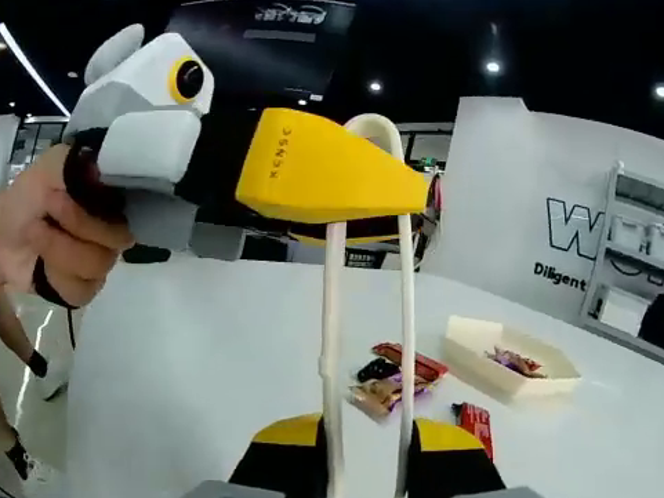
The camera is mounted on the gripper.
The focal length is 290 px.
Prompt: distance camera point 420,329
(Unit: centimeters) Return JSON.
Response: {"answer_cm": 41.9}

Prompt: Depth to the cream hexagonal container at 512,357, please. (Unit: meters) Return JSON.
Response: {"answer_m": 0.269}

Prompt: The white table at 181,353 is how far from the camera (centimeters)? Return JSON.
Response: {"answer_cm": 21.5}

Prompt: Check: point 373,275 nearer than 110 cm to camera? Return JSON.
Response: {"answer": true}

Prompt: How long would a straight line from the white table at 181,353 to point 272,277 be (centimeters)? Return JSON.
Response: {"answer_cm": 32.7}

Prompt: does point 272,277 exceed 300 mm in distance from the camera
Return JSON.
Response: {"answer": true}

